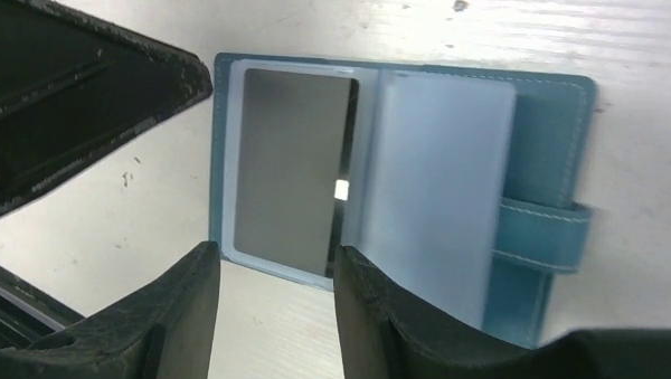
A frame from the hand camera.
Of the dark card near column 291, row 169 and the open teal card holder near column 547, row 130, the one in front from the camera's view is the open teal card holder.
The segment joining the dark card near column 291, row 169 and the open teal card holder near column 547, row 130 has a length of 10 centimeters.
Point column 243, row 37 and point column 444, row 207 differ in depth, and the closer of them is point column 444, row 207.
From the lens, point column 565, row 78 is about 17 centimeters away.
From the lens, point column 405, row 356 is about 7 centimeters away.
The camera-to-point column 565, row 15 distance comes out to 17 centimeters.
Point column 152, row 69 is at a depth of 15 centimeters.
